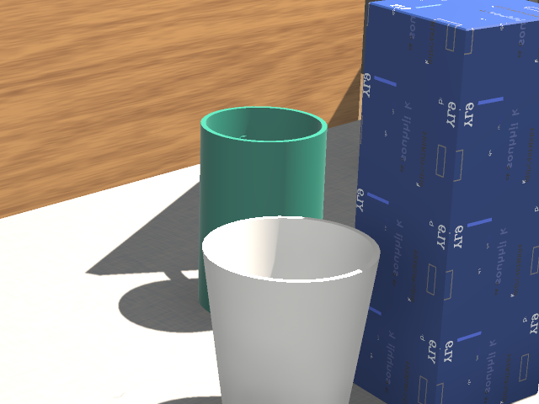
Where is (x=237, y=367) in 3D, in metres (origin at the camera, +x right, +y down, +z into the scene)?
(-0.016, 0.080, 0.646)

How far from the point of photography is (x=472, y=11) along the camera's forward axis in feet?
2.13

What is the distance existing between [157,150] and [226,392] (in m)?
0.68

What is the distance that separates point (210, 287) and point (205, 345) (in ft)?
0.43

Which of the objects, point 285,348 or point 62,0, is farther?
point 62,0

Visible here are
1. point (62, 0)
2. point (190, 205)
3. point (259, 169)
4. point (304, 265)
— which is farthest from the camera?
point (62, 0)

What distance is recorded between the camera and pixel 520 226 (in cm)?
67.5

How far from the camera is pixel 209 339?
2.544 ft

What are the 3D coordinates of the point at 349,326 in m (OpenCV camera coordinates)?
(0.038, 0.059, 0.638)

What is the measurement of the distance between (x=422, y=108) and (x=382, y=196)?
58 mm

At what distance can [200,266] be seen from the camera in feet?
2.67

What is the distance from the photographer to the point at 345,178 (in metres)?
1.05

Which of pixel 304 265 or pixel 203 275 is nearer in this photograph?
pixel 304 265

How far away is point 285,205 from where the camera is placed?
775 millimetres

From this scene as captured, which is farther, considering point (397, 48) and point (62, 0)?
point (62, 0)

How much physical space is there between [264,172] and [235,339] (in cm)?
15.2

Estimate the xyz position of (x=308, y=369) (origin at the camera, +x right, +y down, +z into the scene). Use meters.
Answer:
(0.019, 0.080, 0.637)

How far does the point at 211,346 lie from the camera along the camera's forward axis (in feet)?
2.52

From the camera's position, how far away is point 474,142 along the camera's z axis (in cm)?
63.7

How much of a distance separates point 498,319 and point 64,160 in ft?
2.10

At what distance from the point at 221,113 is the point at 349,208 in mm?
206

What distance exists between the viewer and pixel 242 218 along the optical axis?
0.78 meters

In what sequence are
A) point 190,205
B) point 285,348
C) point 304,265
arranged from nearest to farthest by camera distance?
point 285,348, point 304,265, point 190,205
